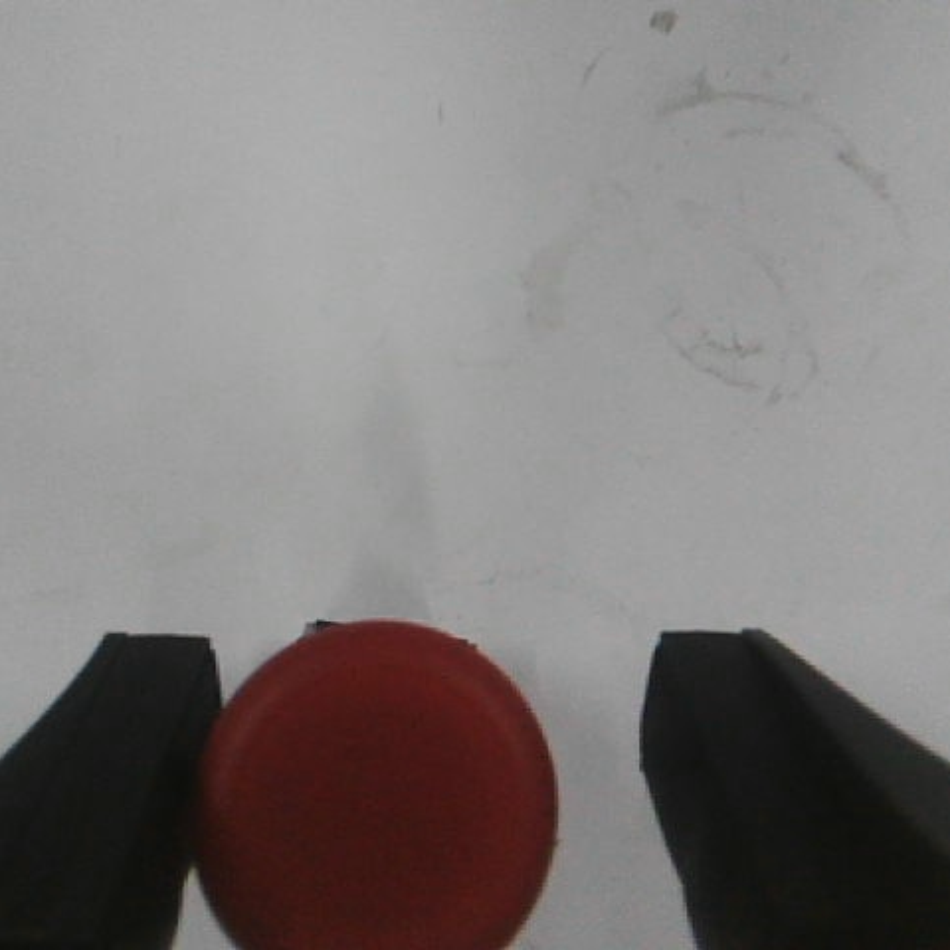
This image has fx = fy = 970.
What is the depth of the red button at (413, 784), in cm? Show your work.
Real size ≈ 3.7 cm
Edges: (200, 784), (557, 784)
Apparent size = 557 - 200 = 357 px
Depth = focal length · real size / apparent size = 970 · 3.7 / 357 = 10.1 cm
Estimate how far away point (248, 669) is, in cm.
18.3
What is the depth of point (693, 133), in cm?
20.3
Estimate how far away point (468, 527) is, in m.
0.19
